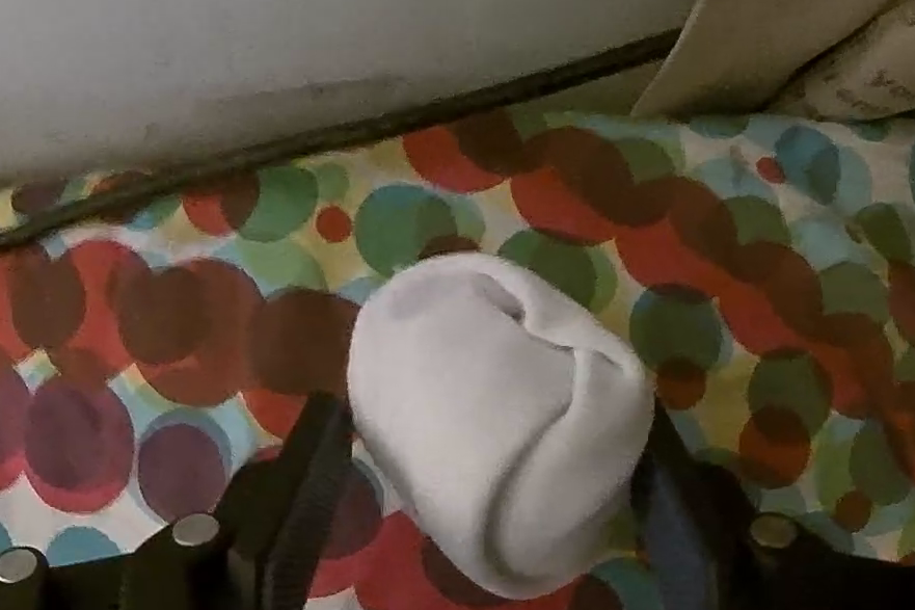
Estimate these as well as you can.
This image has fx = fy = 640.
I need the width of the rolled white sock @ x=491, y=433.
about 2.1 inches

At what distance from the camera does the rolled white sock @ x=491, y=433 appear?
about 3.4 inches

